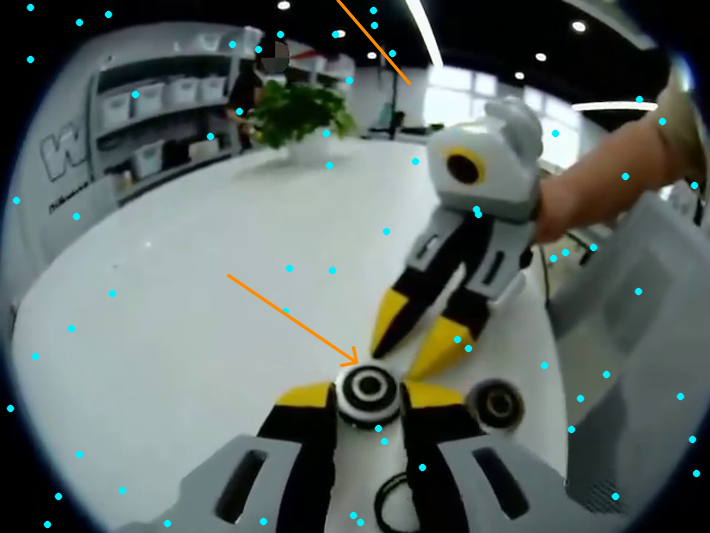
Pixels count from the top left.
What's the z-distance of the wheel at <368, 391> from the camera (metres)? 0.119 meters
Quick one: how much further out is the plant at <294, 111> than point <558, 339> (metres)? 0.354 meters
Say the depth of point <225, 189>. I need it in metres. 0.492 meters
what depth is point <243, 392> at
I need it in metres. 0.128 meters
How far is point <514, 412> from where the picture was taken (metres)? 0.103 meters
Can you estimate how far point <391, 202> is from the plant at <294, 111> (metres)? 0.438 meters
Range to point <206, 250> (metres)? 0.264 meters
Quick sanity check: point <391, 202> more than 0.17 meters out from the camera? Yes
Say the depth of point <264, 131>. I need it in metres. 0.595 meters
